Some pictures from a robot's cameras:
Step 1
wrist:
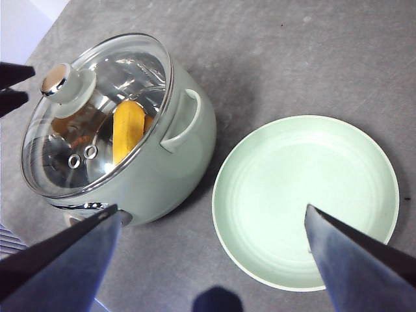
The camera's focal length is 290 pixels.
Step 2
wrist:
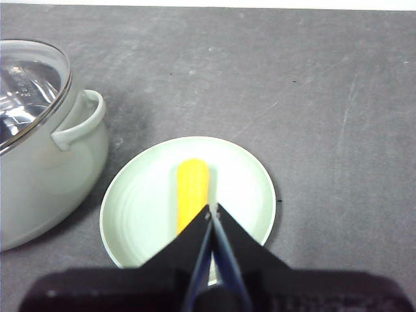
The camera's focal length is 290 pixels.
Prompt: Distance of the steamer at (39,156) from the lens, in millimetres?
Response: 282 millimeters

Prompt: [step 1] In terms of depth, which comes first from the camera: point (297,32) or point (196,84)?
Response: Point (196,84)

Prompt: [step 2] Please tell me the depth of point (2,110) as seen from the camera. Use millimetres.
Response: 416 millimeters

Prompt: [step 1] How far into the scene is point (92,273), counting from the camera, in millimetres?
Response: 105 millimeters

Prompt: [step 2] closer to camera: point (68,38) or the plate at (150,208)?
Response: The plate at (150,208)

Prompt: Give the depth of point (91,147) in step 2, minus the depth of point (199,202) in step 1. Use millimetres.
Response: -67 millimeters

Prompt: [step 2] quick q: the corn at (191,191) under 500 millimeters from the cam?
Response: Yes

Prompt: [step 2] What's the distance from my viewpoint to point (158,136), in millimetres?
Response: 451 millimeters

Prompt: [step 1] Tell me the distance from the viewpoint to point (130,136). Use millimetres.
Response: 407 millimeters

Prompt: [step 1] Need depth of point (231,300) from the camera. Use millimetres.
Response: 334 millimeters

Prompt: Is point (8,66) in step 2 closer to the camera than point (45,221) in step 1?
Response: Yes

